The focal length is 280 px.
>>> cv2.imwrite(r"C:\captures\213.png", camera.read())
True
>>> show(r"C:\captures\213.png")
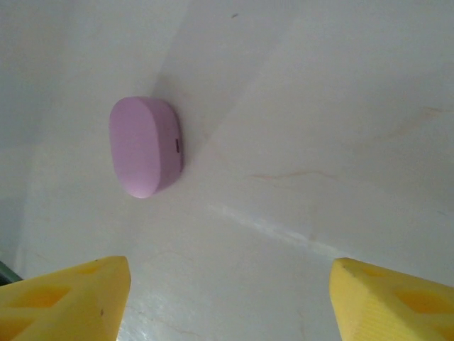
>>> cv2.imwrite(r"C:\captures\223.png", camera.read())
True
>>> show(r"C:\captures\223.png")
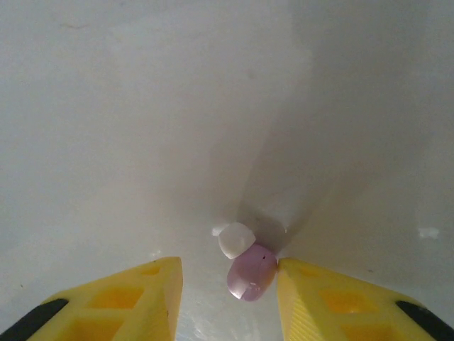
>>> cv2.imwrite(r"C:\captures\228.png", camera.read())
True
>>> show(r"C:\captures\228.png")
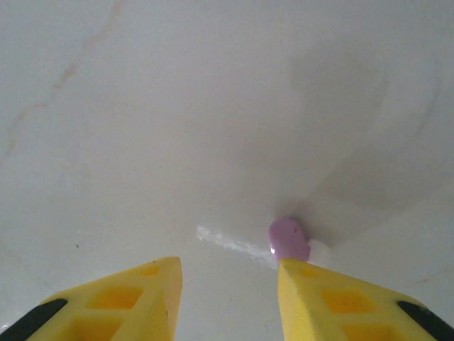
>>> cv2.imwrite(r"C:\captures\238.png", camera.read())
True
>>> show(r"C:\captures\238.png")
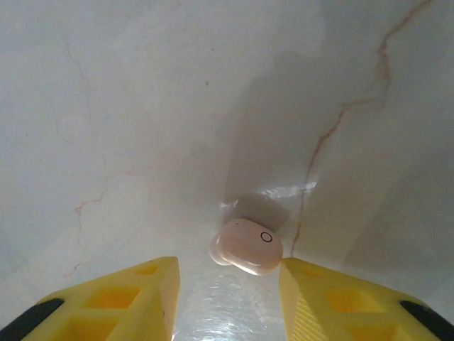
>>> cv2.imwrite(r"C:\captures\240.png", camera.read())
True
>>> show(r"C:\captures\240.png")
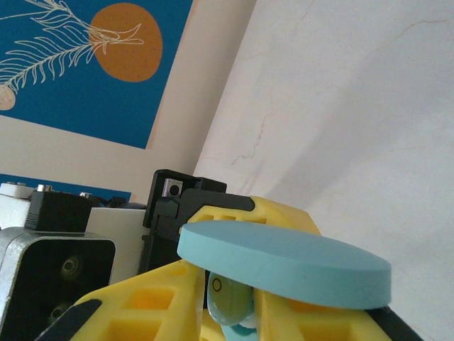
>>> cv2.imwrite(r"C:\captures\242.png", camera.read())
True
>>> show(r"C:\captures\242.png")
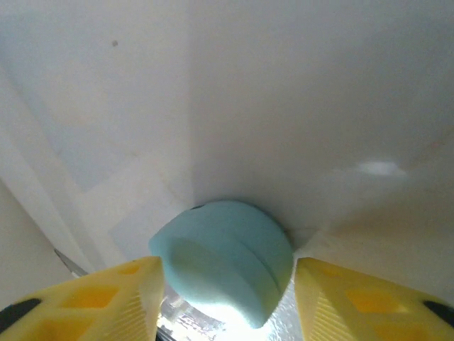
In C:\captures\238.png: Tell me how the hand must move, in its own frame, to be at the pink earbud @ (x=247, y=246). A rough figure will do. About 1 centimetre right, 1 centimetre up and 0 centimetres forward.
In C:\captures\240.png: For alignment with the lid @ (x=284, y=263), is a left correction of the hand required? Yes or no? no
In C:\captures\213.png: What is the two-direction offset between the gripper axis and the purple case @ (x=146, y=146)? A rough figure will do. Go 5 centimetres left and 1 centimetre up.
